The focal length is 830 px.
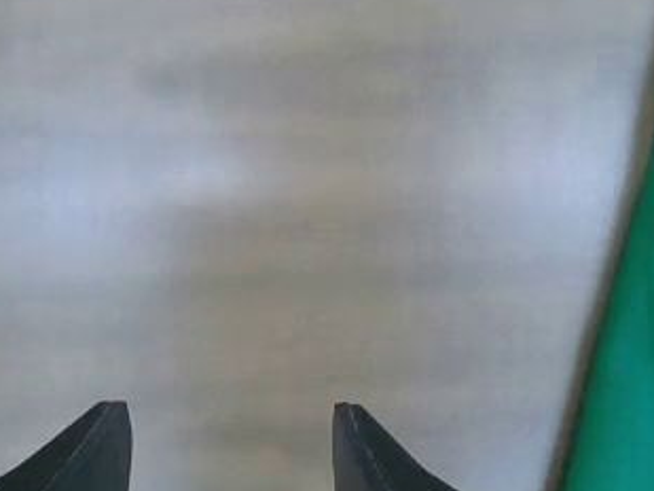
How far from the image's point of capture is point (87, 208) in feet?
0.693

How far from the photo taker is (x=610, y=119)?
21.7 centimetres

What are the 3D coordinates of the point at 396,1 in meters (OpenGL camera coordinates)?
(0.017, 0.060, -0.211)

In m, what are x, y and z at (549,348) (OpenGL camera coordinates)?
(0.058, -0.027, -0.222)

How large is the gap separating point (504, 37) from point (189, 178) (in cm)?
8.6

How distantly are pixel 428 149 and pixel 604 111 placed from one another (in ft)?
0.147

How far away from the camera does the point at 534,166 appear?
21.7 cm

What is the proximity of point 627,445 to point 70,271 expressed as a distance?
153 millimetres

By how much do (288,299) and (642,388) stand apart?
94 millimetres

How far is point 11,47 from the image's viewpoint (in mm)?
206

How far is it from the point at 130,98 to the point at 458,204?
87mm

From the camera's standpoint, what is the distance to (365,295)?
0.715 feet

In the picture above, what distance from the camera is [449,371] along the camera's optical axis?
22.1cm

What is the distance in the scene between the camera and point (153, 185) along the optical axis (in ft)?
0.695

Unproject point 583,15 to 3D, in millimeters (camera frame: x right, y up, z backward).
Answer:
(63, 56, -214)

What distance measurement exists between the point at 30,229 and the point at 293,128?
7.3 cm

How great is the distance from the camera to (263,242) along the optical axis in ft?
0.705

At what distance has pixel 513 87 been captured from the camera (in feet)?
0.704
